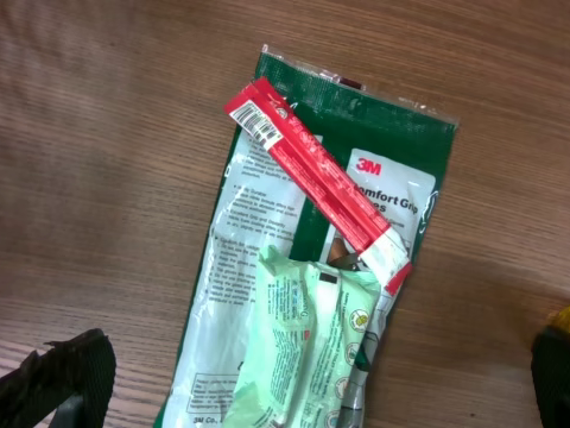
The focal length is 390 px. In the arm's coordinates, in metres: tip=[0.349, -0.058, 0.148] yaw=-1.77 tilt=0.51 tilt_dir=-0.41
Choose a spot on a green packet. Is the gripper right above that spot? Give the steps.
Green packet: at (308, 274)
Where the gripper would land: (305, 283)
Offset right in the picture ≈ 0.002 m
Offset up in the picture ≈ 0.005 m
Picture right, in the arm's axes = (cos(yaw), sin(yaw)) = (cos(-1.77), sin(-1.77)) = (-0.198, -0.980)
Picture up, in the arm's axes = (-sin(yaw), cos(yaw)) = (0.980, -0.198)
Move = offset right × picture right + offset up × picture up = 0.002 × (-0.198, -0.980) + 0.005 × (0.980, -0.198) = (0.005, -0.003) m
New position = tip + move = (0.349, -0.058) + (0.005, -0.003) = (0.354, -0.061) m
Distance to move = √(0.005² + (-0.003)²) = 0.006 m
Lined up (within 0.02 m)? 0.006 < 0.02, so yes
